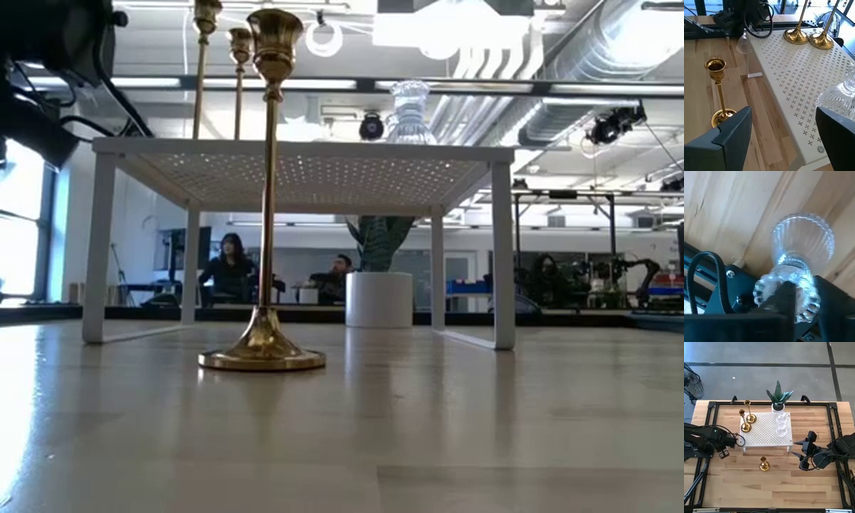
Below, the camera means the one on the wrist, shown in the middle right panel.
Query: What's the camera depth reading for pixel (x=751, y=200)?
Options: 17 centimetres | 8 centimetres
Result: 17 centimetres
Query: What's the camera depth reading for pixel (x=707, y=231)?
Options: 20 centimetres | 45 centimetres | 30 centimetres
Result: 20 centimetres
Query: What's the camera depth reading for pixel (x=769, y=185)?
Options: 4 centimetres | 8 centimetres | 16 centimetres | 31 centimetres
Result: 16 centimetres
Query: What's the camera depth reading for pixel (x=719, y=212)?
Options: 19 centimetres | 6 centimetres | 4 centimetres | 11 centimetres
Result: 19 centimetres
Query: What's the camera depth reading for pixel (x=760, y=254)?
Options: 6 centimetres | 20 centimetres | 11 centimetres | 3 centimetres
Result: 20 centimetres
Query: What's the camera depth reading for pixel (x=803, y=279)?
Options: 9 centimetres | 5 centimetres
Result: 9 centimetres
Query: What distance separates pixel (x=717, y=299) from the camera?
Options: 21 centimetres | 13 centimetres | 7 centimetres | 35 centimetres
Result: 21 centimetres
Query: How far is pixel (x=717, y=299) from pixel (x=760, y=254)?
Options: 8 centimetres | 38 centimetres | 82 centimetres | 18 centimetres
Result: 8 centimetres
